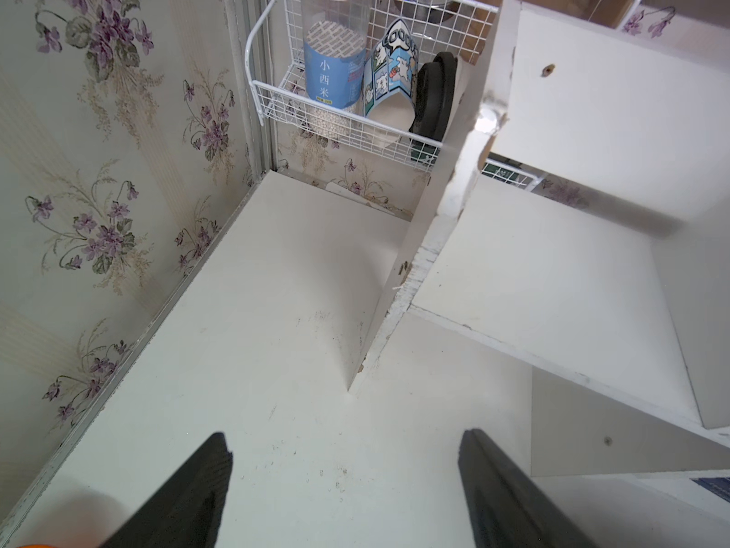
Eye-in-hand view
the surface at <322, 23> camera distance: 24.8 centimeters
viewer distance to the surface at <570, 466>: 34.3 centimeters
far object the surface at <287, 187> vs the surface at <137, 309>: The surface at <287, 187>
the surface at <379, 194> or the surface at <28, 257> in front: The surface at <28, 257>
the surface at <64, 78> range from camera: 24.9 centimeters
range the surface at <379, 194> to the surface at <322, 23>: 37.3 centimeters
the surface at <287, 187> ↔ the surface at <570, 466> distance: 55.6 centimeters
